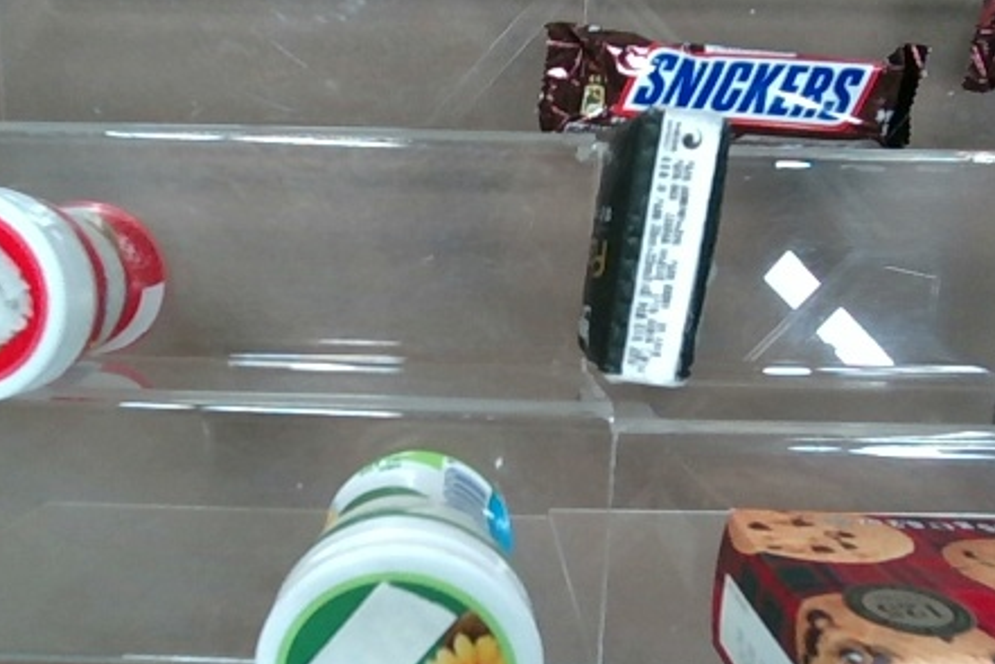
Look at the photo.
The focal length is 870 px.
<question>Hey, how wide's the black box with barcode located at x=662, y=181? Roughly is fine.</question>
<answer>I'd estimate 3 centimetres.</answer>
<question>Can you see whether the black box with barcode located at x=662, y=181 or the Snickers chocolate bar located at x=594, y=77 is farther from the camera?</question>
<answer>That's the Snickers chocolate bar.</answer>
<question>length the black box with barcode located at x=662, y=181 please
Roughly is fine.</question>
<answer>Roughly 7 centimetres.</answer>
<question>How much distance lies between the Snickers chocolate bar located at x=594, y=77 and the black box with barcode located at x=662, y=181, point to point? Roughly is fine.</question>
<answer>Around 11 centimetres.</answer>
